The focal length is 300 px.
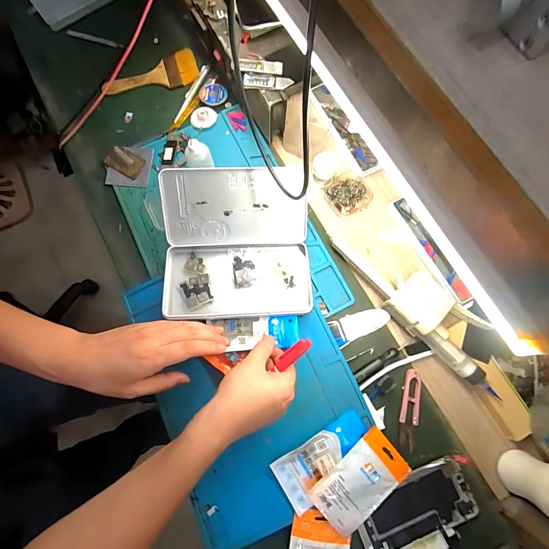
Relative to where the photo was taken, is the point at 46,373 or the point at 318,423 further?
the point at 318,423

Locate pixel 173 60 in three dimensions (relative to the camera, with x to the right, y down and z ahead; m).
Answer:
(-0.174, -0.370, 0.515)

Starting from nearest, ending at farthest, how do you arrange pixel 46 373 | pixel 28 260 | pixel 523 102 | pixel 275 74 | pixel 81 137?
pixel 523 102, pixel 46 373, pixel 275 74, pixel 81 137, pixel 28 260

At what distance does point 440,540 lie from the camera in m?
0.356

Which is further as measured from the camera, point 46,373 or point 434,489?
point 434,489

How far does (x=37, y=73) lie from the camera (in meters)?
0.511

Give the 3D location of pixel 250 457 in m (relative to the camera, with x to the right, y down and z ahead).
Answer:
(-0.030, 0.227, 0.371)

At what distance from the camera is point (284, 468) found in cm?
36.2

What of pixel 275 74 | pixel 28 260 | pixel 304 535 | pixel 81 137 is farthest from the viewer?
pixel 28 260

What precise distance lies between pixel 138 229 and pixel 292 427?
358 mm

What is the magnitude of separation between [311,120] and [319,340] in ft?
1.173

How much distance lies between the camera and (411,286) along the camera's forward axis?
1.285ft

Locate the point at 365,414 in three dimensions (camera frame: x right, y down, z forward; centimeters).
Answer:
(11.6, 17.8, 37.8)

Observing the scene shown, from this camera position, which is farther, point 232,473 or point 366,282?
point 366,282

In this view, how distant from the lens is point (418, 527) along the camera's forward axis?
0.359 meters

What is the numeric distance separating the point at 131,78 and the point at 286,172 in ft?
1.123

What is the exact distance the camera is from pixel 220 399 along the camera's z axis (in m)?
0.291

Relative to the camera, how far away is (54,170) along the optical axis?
4.259ft

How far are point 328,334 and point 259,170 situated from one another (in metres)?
0.238

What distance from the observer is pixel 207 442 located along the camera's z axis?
27.0 centimetres

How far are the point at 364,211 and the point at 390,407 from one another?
278 millimetres

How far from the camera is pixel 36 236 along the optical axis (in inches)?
51.02

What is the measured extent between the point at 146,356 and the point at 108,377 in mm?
43
